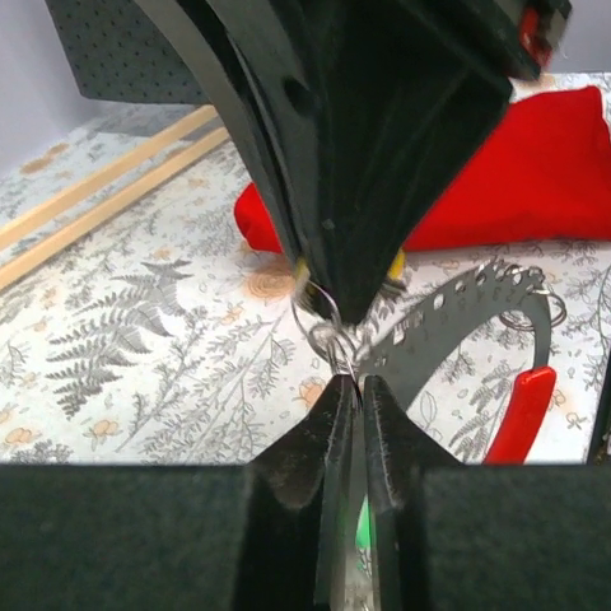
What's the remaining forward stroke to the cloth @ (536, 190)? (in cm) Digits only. 21.2
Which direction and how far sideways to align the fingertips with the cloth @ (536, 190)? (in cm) right by 11.3
